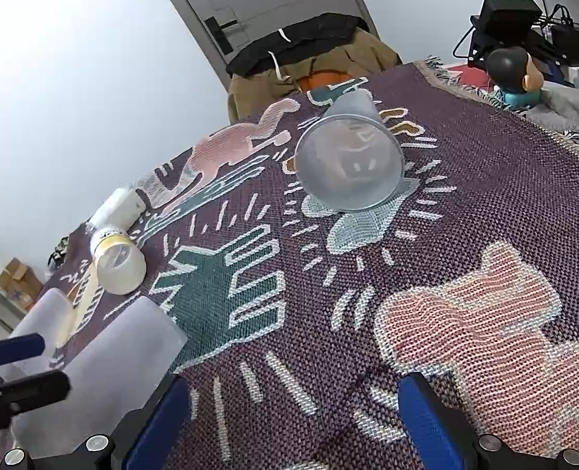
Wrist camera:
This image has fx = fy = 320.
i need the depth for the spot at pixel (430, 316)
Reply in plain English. About 6.4 inches.
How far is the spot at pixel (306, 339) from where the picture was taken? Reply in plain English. I'd estimate 7.7 inches.
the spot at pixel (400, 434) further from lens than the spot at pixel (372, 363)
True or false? false
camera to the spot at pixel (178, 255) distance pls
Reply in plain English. 14.1 inches from the camera.
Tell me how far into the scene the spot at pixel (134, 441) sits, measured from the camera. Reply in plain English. About 2.6 inches.
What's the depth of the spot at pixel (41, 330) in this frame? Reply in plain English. 13.2 inches, roughly.
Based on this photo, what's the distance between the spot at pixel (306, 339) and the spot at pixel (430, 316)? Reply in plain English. Looks like 3.1 inches.
